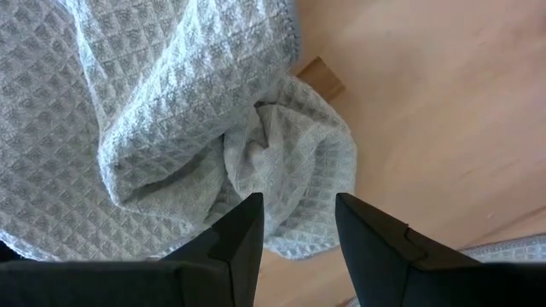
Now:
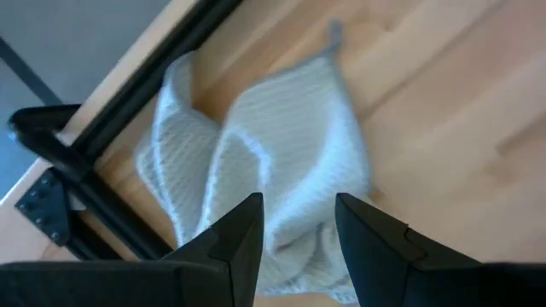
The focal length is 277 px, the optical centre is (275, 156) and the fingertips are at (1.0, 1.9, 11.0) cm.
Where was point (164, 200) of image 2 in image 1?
out of view
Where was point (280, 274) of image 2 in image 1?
[147, 232]
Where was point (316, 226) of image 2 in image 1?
[213, 142]
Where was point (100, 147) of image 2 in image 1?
out of view
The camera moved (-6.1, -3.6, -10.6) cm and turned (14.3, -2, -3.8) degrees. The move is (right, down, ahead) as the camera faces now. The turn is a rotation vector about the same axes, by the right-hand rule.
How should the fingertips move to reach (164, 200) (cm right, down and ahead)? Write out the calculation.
Match in image 1: out of view, so can't triangulate
Depth ≈ 24.8 cm
Right of the camera = (x - centre x) · depth / focal length = (164 - 275) · 24.8 / 277 = -9.9 cm
Down from the camera = (y - centre y) · depth / focal length = (200 - 156) · 24.8 / 277 = 3.9 cm
Offset = (right, down, depth) - fingertips = (-9.9, 3.9, 24.8) - (1.0, 1.9, 11.0) = (-10.9, 2.0, 13.8) cm
Is that point where the fingertips would close? no
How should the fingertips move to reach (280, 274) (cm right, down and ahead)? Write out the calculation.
Match in image 1: (147, 232)
Lens distortion: small
With the camera's turn undone = (147, 232) rotated by (-14.3, 2, 3.8) degrees = (139, 302)
Shift in x = 139 - 280 = -141 px
Pixels from centre = 139 - 275 = -136 px
Depth = (focal length · move right - pixels from centre · move ahead) / shift = (277 · (-6.1) - (-136) · (-10.6)) / (-141) = (-1689.7 - 1441.6) / (-141) = -3131.3 / (-141) = 22.2 cm
Right of the camera = (x - centre x) · depth / focal length = (280 - 275) · 22.2 / 277 = 0.4 cm
Down from the camera = (y - centre y) · depth / focal length = (274 - 156) · 22.2 / 277 = 9.5 cm
Offset = (right, down, depth) - fingertips = (0.4, 9.5, 22.2) - (1.0, 1.9, 11.0) = (-0.6, 7.6, 11.2) cm
Is that point where the fingertips would close? no
